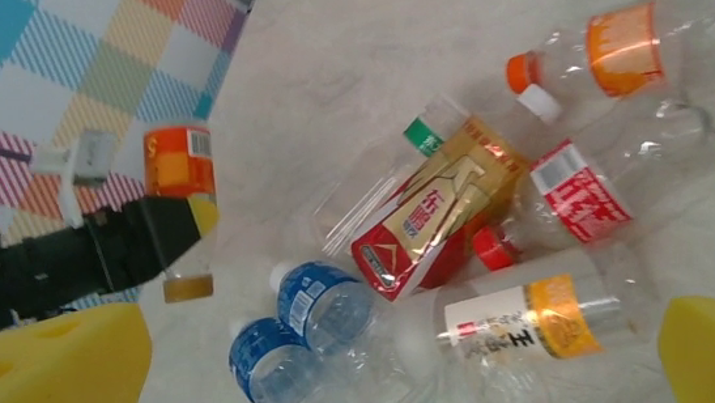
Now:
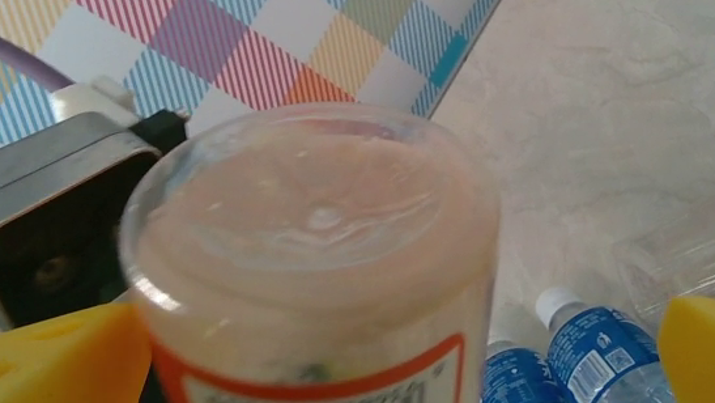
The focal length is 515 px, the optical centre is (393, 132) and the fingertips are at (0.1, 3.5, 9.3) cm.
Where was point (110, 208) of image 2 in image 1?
out of view
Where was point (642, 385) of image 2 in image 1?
[333, 301]
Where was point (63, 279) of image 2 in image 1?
out of view
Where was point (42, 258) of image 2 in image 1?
out of view
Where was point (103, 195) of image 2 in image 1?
out of view
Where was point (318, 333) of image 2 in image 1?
out of view
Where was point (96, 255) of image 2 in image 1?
out of view
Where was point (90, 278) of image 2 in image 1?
out of view
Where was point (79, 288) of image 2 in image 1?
out of view
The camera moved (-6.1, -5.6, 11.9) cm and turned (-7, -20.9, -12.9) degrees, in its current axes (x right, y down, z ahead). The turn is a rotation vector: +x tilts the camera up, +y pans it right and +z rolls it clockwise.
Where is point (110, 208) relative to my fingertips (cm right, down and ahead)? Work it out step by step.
Match in image 1: out of view, so can't triangulate
Depth ≈ 12.3 cm
Right of the camera = (x - centre x) × depth / focal length = (110 - 393) × 12.3 / 515 = -6.8 cm
Down from the camera = (y - centre y) × depth / focal length = (208 - 132) × 12.3 / 515 = 1.8 cm
From the fingertips = (right, down, depth) - fingertips = (-6.8, 1.8, 12.3) - (0.1, 3.5, 9.3) = (-6.9, -1.7, 3.0) cm
Between the fingers? no
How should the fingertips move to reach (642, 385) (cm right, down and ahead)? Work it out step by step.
Match in image 1: (333, 301)
Lens distortion: small
With the camera's turn undone = (333, 301) rotated by (7, 20.9, 12.9) degrees = (492, 239)
Parallax in x = 492 - 642 = -150 px
Pixels from centre = 492 - 393 = 99 px
Depth = (focal length × move right - pixels from centre × move ahead) / parallax = (515 × (-6.1) - 99 × 11.9) / (-150) = (-3141.5 - 1178.1) / (-150) = -4319.6 / (-150) = 28.8 cm
Right of the camera ≈ 14.1 cm
Down from the camera ≈ 14.3 cm
From the fingertips = (right, down, depth) - fingertips = (14.1, 14.3, 28.8) - (0.1, 3.5, 9.3) = (14.0, 10.8, 19.5) cm
Between the fingers? no
